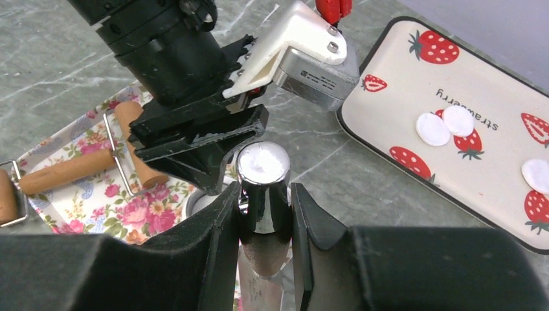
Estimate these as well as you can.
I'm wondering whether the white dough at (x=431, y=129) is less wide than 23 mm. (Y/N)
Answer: N
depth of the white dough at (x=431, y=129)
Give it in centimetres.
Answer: 41.2 cm
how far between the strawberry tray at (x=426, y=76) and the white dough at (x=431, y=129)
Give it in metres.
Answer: 0.099 m
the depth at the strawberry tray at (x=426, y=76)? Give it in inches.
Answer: 17.8 in
